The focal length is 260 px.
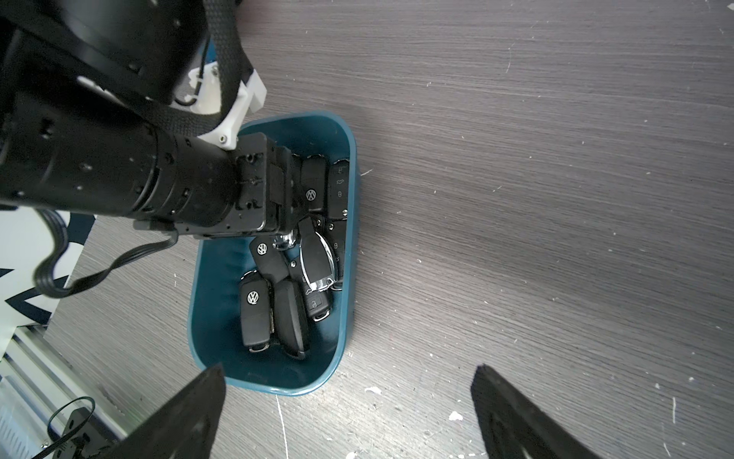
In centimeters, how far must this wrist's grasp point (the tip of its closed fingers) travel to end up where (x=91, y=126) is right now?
14.4

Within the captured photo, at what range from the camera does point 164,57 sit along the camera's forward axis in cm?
10.3

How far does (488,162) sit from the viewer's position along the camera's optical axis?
26.3 cm

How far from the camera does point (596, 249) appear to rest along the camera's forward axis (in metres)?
0.22

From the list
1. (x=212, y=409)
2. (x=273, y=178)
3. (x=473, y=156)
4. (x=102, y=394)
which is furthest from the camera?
(x=102, y=394)

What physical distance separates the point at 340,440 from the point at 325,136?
0.963 feet

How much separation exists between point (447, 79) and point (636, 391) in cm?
31.4

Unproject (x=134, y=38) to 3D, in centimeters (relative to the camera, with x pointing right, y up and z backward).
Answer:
(-8.2, 6.6, -9.4)

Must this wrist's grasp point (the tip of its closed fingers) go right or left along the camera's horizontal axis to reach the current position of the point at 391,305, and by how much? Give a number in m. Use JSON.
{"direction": "right", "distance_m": 0.034}

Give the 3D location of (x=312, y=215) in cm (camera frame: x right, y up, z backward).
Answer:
(-4.9, 1.6, -28.5)

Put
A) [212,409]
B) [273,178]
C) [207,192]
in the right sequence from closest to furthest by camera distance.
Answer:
[212,409], [207,192], [273,178]

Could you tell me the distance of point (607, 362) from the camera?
0.20 metres

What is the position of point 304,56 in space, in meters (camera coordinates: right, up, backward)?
(-0.076, 0.235, -0.372)

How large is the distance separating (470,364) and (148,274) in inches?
17.40

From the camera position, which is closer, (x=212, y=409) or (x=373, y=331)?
(x=212, y=409)

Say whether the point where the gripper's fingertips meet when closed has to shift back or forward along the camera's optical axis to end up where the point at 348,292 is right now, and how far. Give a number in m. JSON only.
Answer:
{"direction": "forward", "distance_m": 0.116}

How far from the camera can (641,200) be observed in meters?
0.22

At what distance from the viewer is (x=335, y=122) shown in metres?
0.26

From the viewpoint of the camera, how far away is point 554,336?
0.713 ft

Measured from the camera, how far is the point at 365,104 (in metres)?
0.32

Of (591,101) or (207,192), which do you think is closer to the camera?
(207,192)

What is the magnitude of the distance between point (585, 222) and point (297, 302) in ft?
0.90

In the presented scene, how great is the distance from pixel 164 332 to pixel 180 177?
1.006 ft

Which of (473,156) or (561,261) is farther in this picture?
(473,156)

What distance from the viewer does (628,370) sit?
0.654ft

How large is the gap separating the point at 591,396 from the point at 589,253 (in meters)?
0.11

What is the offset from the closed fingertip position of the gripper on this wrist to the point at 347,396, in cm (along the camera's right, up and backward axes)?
(-1.0, -10.5, -16.3)
